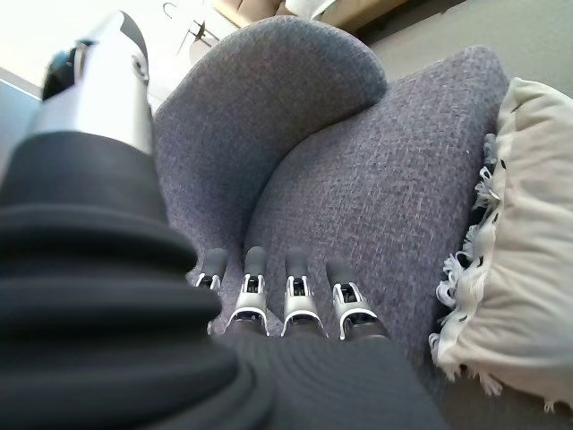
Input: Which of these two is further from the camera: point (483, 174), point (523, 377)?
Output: point (483, 174)
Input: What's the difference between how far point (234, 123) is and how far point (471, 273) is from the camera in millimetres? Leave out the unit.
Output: 485
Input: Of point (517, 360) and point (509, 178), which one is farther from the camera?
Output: point (509, 178)
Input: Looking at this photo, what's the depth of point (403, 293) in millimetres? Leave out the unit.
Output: 374
